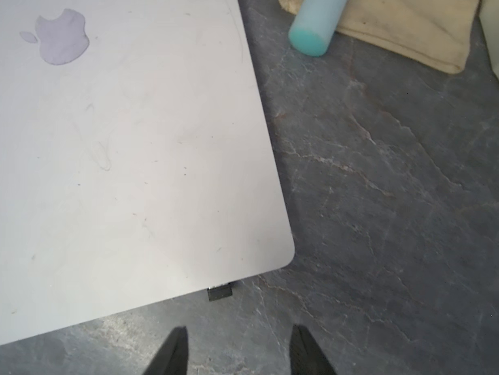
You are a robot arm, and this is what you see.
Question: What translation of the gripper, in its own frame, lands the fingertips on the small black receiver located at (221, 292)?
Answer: Left: 10 mm, down: 39 mm, forward: 60 mm

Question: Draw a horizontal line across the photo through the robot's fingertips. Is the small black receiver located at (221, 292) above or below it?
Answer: Above

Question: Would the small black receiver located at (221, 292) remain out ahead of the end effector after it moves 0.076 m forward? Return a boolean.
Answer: False

